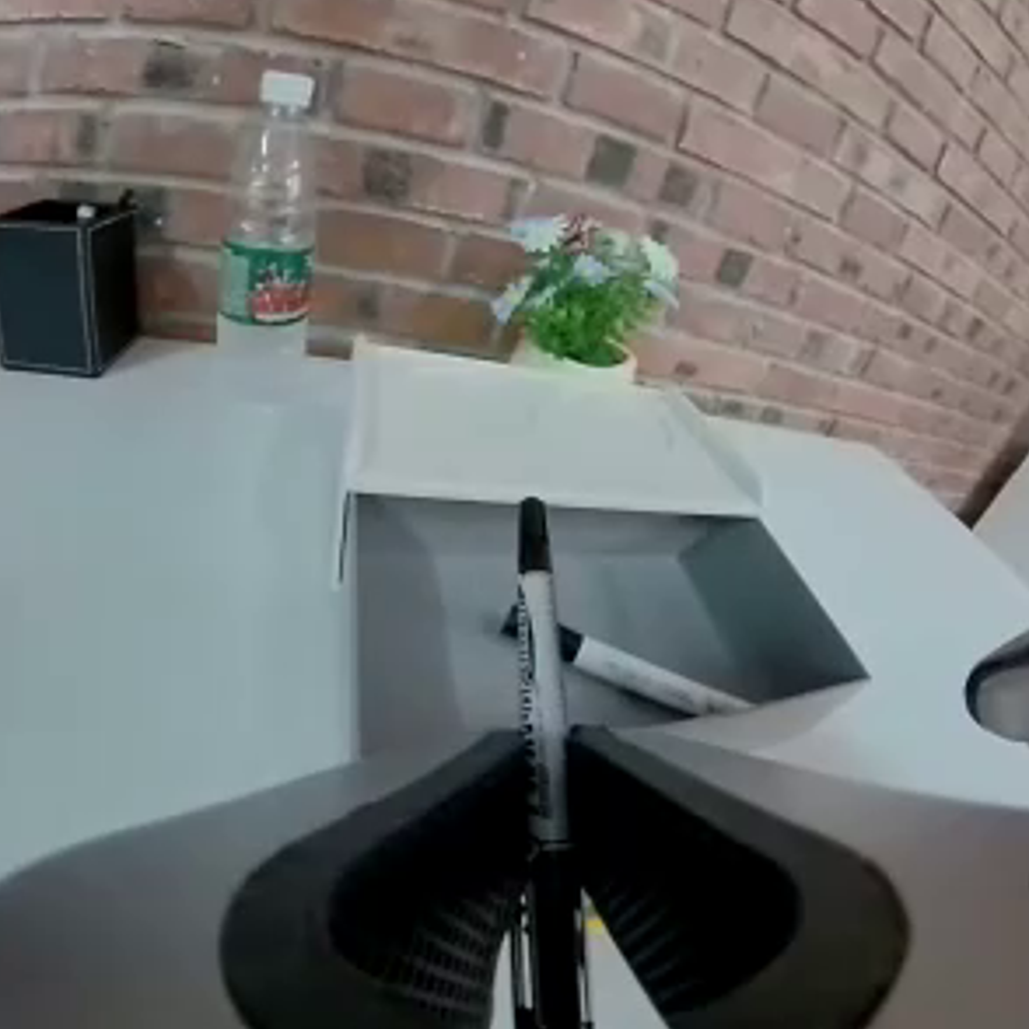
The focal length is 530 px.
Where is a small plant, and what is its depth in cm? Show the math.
Pixel: (600, 285)
Opposite edges: (525, 275), (660, 310)
Size in the image = √((660 - 525)² + (310 - 275)²) = 139 px
True size ≈ 11.0 cm
Distance = focal length · true size / size in the image = 530 · 11.0 / 139 = 41.9 cm
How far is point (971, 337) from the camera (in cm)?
73.2
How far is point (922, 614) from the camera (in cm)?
39.3
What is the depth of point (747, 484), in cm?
31.4
